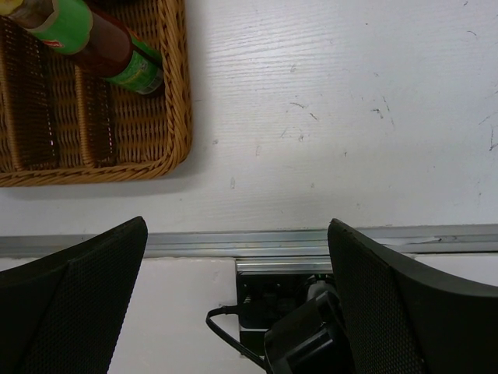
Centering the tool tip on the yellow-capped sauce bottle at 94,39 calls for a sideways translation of 11 cm to the left.
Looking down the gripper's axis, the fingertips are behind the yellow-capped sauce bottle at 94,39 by 15 cm.
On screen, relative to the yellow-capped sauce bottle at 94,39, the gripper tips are lower.
